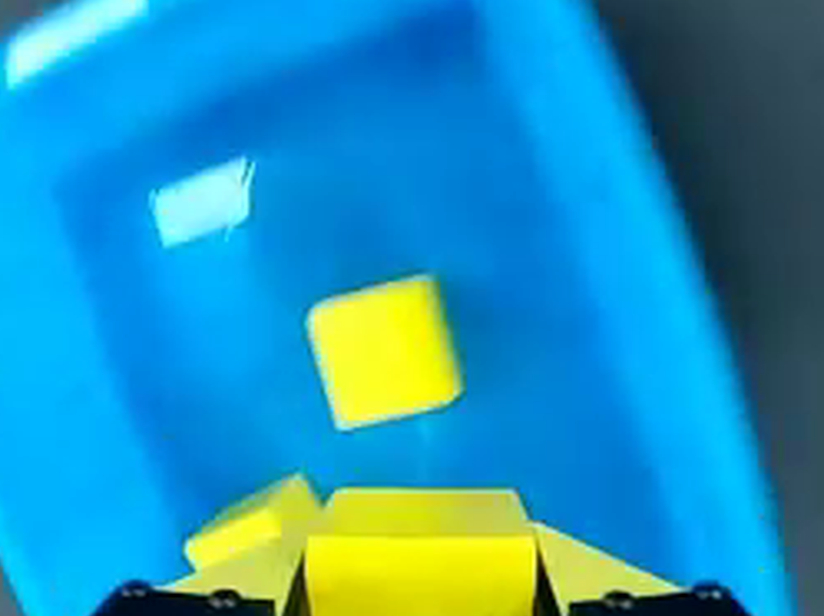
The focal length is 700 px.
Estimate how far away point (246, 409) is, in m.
0.203
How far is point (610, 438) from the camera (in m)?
0.192
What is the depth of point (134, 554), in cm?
18.3
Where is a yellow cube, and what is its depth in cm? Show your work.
Pixel: (382, 346)
Endpoints: (318, 370), (449, 335)
Apparent size = √((449 - 318)² + (370 - 335)²) = 136 px
Real size ≈ 3.4 cm
Depth = focal length × real size / apparent size = 700 × 3.4 / 136 = 17.5 cm
